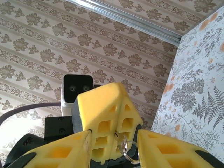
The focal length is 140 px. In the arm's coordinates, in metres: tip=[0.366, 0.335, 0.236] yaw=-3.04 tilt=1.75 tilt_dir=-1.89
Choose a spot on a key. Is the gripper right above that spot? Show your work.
Key: pixel (120, 141)
Going straight down, the gripper lands at: (114, 136)
Offset right in the picture ≈ -0.006 m (measured parallel to the ground, though from here the point appears right of the landing spot)
Offset up in the picture ≈ 0.013 m (measured parallel to the ground, though from here the point appears below the landing spot)
Picture right, in the arm's axes = (cos(yaw), sin(yaw)) = (cos(-3.04), sin(-3.04)) = (-0.995, -0.101)
Picture up, in the arm's axes = (-sin(yaw), cos(yaw)) = (0.101, -0.995)
Move = offset right * picture right + offset up * picture up = -0.006 * (-0.995, -0.101) + 0.013 * (0.101, -0.995) = (0.007, -0.012) m
New position = tip + move = (0.366, 0.335) + (0.007, -0.012) = (0.373, 0.323) m
Distance to move = sqrt(0.007^2 + (-0.012)^2) = 0.014 m
Lined up (within 0.02 m)? 0.014 < 0.02, so yes
